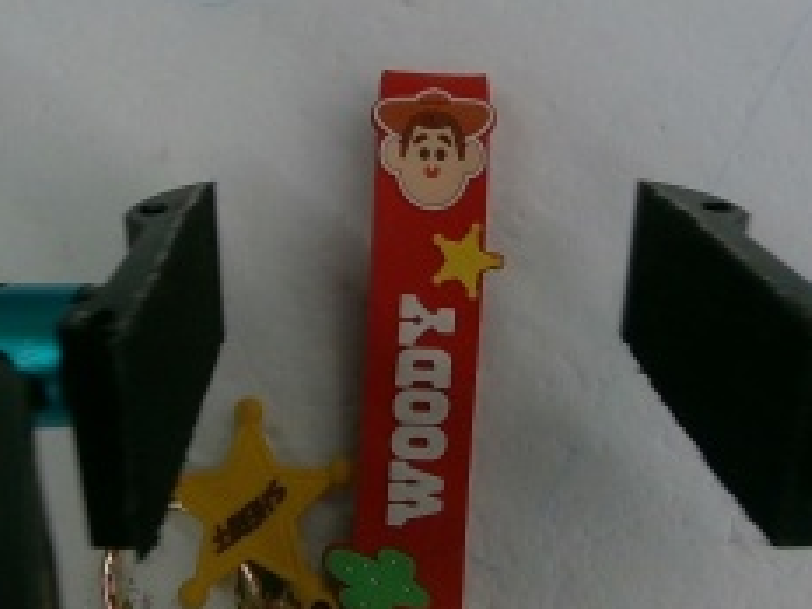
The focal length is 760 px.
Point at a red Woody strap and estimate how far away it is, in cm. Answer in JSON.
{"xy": [400, 568], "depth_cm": 10.7}
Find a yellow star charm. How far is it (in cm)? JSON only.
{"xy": [250, 498], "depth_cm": 11.1}
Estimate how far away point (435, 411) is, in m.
0.11
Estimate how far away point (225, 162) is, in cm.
12.4
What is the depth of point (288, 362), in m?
0.12
